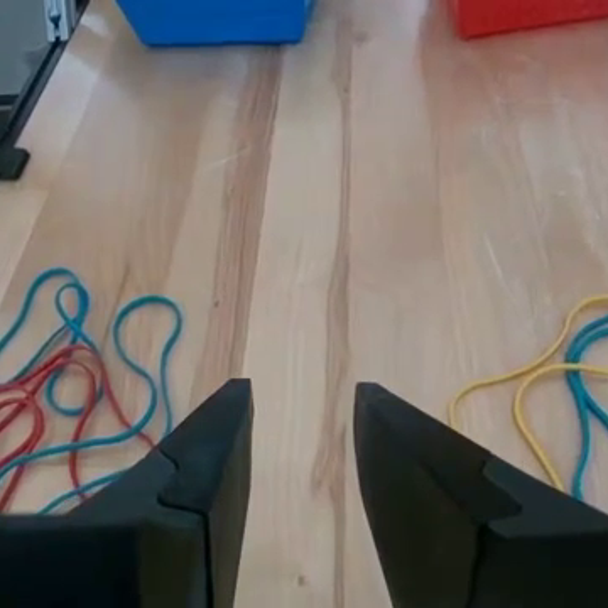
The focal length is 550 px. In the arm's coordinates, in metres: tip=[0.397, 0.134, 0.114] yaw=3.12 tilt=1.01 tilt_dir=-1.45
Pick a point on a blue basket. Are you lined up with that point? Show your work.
Blue basket: pixel (262, 31)
Where the gripper would land if lowered vertically: (353, 543)
Offset right in the image ~ -0.027 m
Offset up in the image ~ 0.336 m
Image right, in the arm's axes = (cos(yaw), sin(yaw)) = (cos(3.12), sin(3.12)) = (-1.000, 0.022)
Image up, in the arm's axes = (-sin(yaw), cos(yaw)) = (-0.022, -1.000)
Move = offset right * image right + offset up * image up = -0.027 * (-1.000, 0.022) + 0.336 * (-0.022, -1.000) = (0.020, -0.337) m
Goal = tip + move = (0.397, 0.134) + (0.020, -0.337) = (0.417, -0.203) m
Length of the move = sqrt(0.020**2 + (-0.337)**2) = 0.338 m
Lined up (within 0.02 m)? 0.338 >= 0.02, so no
